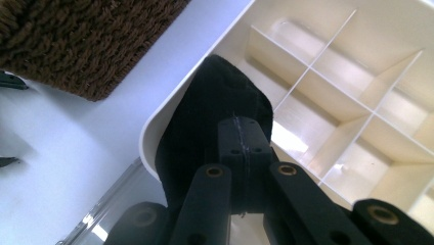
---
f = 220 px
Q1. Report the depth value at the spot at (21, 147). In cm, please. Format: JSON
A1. {"result_cm": 22.8}

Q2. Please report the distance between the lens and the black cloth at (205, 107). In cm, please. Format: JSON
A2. {"result_cm": 11.2}

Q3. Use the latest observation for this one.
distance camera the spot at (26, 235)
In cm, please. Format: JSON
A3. {"result_cm": 21.5}

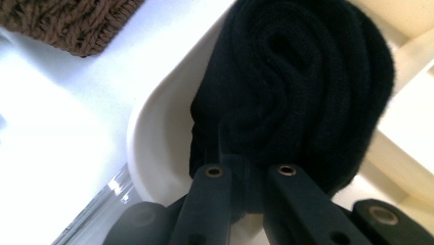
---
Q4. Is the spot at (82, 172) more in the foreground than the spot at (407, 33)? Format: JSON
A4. {"result": false}

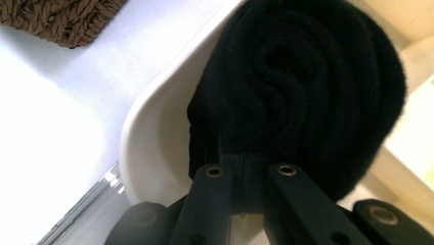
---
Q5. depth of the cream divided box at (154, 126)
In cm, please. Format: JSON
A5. {"result_cm": 6.9}

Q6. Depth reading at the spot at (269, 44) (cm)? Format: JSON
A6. {"result_cm": 6.4}

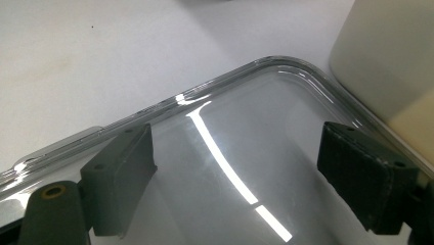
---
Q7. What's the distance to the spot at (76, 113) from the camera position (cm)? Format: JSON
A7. {"result_cm": 12.4}

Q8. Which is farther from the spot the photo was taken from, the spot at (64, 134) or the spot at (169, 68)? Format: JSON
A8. {"result": "spot at (169, 68)"}

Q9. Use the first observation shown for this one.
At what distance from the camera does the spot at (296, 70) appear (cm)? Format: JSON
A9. {"result_cm": 18.5}

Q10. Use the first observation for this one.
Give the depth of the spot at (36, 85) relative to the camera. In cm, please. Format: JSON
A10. {"result_cm": 23.6}

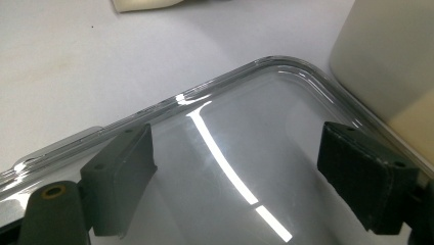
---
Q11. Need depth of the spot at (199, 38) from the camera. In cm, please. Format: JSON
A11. {"result_cm": 15.4}

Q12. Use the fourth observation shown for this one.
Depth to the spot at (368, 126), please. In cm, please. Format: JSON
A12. {"result_cm": 11.5}

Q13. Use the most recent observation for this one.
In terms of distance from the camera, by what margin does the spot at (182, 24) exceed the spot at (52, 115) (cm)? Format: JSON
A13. {"result_cm": 3.9}

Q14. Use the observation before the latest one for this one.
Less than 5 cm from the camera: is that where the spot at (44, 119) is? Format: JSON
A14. {"result": false}

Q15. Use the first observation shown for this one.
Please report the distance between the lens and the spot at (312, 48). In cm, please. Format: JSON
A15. {"result_cm": 21.8}

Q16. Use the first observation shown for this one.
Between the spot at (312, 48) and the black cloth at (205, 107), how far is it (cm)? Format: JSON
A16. {"result_cm": 15.9}

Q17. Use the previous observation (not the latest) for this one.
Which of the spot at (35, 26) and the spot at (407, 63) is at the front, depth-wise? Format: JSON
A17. {"result": "spot at (407, 63)"}

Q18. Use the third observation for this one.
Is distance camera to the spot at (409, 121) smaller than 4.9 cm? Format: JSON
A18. {"result": false}

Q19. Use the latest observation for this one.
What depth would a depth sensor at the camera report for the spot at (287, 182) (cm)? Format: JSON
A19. {"result_cm": 10.3}

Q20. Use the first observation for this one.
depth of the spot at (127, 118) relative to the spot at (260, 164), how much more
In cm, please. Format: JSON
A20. {"result_cm": 14.5}

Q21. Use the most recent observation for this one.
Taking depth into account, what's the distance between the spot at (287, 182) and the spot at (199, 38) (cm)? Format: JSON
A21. {"result_cm": 11.0}

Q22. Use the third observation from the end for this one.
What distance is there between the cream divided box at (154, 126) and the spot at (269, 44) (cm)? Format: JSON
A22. {"result_cm": 4.2}

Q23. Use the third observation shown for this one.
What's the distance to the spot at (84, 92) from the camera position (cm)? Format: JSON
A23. {"result_cm": 14.6}

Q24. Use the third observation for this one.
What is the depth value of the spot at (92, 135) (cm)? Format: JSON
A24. {"result_cm": 14.7}

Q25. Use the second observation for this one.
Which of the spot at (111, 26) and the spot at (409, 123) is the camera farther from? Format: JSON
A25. {"result": "spot at (111, 26)"}

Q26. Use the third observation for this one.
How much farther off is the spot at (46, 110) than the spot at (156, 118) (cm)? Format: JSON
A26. {"result_cm": 8.3}

